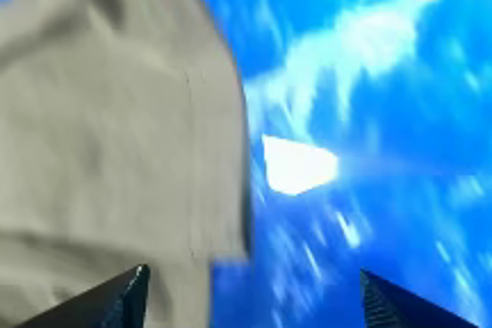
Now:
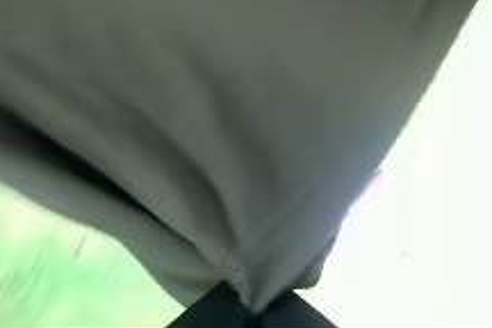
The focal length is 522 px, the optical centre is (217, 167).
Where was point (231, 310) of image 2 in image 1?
on the gripper
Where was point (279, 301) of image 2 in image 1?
on the gripper
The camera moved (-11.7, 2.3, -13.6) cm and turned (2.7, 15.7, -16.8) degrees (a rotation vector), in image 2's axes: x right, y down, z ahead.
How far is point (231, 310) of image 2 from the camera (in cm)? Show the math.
Same point in image 1: it moves with the camera, so can't triangulate
Depth: about 14.9 cm
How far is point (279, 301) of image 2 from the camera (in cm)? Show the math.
Same point in image 1: it moves with the camera, so can't triangulate
Depth: about 15.2 cm
